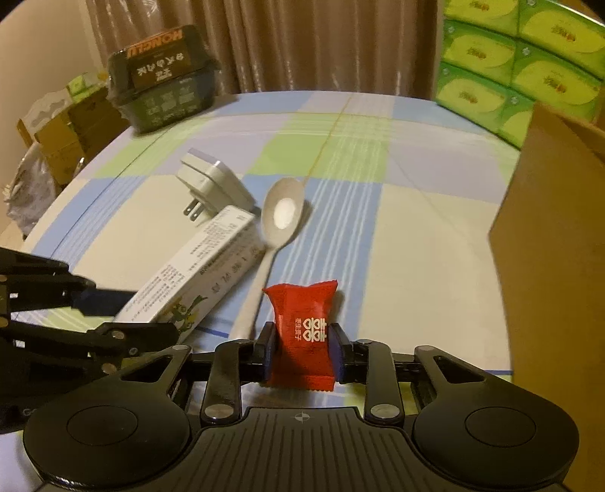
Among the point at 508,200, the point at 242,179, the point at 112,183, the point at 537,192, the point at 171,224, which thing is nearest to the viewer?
the point at 537,192

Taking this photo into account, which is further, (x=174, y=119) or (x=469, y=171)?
(x=174, y=119)

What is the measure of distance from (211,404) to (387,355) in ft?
0.19

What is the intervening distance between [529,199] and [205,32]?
1.44 m

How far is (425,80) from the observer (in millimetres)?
1004

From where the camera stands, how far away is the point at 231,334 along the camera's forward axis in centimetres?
17.9

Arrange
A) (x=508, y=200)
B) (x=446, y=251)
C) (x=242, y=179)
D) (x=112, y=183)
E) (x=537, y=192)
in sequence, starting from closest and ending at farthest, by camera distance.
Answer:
(x=537, y=192)
(x=508, y=200)
(x=446, y=251)
(x=242, y=179)
(x=112, y=183)

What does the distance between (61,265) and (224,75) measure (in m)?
1.36

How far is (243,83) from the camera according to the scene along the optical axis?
1.16m

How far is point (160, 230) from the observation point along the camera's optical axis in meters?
0.25

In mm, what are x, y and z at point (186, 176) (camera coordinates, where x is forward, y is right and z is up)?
(214, -96, 71)

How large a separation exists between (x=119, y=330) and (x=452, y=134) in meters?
0.42

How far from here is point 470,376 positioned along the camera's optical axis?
67 millimetres

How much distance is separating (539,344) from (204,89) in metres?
0.56

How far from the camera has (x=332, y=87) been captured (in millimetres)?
1180

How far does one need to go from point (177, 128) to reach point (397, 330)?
1.497 feet

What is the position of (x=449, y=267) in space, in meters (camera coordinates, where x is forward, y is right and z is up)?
(0.197, 0.113, -0.004)

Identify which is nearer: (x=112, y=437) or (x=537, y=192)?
(x=112, y=437)

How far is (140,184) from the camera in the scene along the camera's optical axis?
0.31 meters

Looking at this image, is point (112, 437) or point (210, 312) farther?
point (210, 312)

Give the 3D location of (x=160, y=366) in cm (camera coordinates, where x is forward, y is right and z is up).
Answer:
(7.9, -4.6, -3.4)

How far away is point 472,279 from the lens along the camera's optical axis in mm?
187

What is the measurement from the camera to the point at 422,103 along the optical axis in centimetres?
39.9
